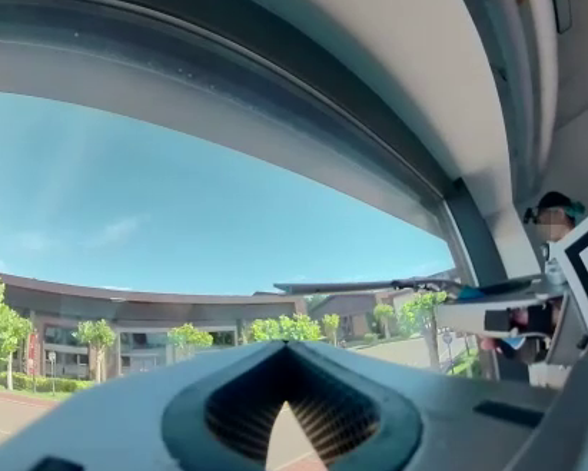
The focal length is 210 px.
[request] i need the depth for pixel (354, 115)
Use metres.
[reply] Around 0.47 m
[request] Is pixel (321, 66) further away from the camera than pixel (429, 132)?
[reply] Nope
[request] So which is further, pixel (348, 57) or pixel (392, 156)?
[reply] Pixel (392, 156)
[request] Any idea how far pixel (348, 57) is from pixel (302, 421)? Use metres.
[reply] Around 0.58 m
